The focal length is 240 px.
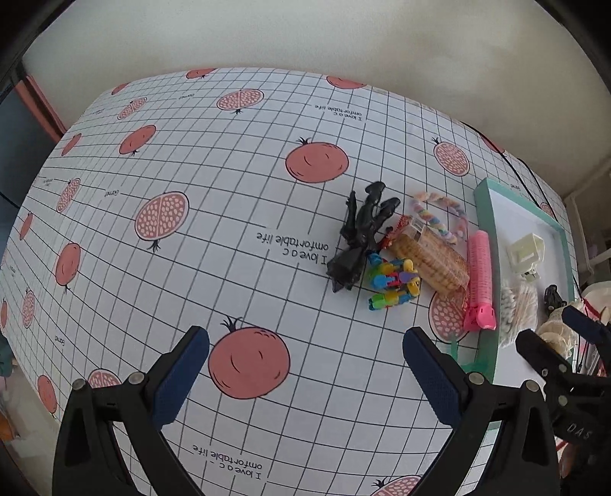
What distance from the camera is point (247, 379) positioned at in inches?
6.94

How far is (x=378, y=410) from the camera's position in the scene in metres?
0.17

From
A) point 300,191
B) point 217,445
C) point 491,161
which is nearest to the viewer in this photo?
point 217,445

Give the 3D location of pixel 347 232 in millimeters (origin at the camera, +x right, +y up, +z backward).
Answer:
(35, 24, -188)

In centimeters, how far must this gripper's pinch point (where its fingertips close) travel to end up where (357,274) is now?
7.2

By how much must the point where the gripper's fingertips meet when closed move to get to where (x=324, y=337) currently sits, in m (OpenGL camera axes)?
(0.017, -0.028, -0.059)

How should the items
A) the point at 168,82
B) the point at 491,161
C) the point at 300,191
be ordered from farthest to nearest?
1. the point at 168,82
2. the point at 491,161
3. the point at 300,191

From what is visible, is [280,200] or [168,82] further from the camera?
[168,82]

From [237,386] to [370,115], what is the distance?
36.8 cm

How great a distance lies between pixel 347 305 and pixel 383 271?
0.146 feet

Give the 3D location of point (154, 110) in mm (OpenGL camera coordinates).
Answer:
(-268, 272, -287)

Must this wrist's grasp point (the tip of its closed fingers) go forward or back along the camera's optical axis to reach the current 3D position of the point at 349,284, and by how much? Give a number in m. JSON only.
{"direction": "forward", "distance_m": 0.054}

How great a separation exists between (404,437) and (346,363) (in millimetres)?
101

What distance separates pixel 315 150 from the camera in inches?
9.90

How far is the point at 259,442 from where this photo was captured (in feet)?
0.52

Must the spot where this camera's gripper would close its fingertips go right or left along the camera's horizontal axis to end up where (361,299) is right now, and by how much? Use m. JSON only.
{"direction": "right", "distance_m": 0.051}

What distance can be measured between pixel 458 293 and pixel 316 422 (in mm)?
170

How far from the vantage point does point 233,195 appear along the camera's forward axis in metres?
0.23

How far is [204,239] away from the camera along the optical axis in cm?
21.4

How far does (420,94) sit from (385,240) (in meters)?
0.38

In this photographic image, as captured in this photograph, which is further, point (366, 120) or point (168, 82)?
point (168, 82)

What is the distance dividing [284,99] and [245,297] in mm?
288

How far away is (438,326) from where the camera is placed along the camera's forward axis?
0.19 meters

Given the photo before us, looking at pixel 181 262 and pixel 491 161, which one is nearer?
pixel 181 262

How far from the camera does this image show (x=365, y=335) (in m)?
0.19

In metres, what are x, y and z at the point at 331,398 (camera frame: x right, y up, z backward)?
(0.023, -0.114, -0.173)

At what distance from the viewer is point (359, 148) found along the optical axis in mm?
256
